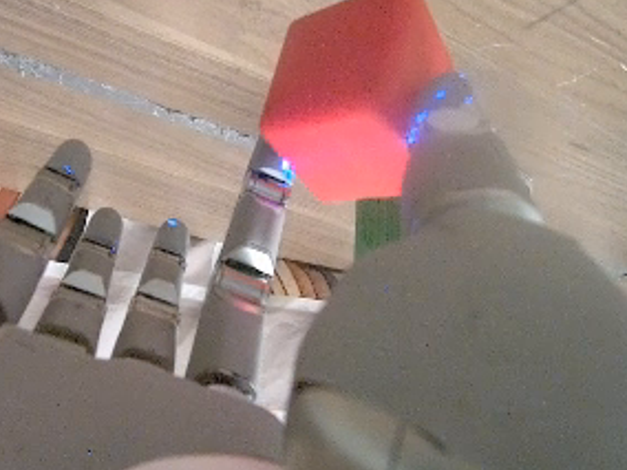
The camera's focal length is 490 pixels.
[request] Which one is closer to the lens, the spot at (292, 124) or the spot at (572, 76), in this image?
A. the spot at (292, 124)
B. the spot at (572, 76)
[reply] A.
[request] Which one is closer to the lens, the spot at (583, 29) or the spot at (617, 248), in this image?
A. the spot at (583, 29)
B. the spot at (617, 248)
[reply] A.
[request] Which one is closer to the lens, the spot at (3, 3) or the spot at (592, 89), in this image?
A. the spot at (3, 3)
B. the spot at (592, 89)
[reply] A.
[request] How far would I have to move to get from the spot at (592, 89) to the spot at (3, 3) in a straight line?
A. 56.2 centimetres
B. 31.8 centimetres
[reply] B.
